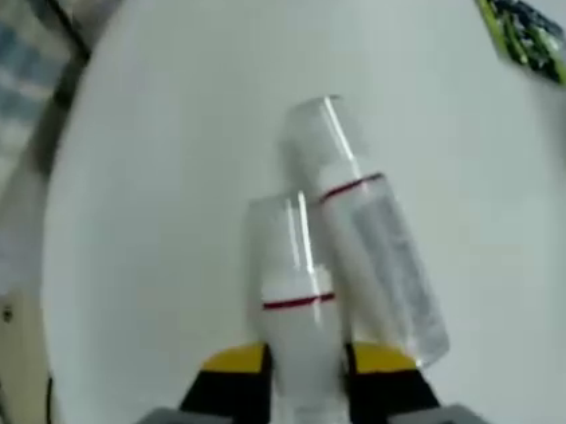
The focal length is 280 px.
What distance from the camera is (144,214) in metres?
0.14

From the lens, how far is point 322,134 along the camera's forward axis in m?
0.13

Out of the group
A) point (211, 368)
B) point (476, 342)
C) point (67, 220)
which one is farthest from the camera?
point (67, 220)

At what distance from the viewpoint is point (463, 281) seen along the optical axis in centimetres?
12.0

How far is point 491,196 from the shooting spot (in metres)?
0.13

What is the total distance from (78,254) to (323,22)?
0.21m

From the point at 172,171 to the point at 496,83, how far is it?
0.703 ft

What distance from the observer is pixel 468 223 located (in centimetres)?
12.4

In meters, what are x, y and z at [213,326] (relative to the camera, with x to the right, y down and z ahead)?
(-0.034, 0.055, 0.126)

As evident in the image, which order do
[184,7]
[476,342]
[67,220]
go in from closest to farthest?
1. [476,342]
2. [67,220]
3. [184,7]

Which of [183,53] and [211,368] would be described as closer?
[211,368]

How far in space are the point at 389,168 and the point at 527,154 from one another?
0.10m

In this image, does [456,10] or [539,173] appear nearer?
[539,173]

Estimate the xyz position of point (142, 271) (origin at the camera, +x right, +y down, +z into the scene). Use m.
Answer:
(-0.074, 0.030, 0.133)

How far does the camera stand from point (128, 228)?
137mm

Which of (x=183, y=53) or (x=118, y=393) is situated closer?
(x=118, y=393)

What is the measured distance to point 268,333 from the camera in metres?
0.10

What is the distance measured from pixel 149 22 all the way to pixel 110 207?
14.6 cm

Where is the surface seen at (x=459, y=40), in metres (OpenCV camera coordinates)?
(0.122, -0.125, 0.144)

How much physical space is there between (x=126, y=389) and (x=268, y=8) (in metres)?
0.26

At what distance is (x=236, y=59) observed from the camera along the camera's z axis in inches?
5.87

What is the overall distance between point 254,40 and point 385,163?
10.9 cm

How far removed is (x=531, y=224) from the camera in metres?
0.12
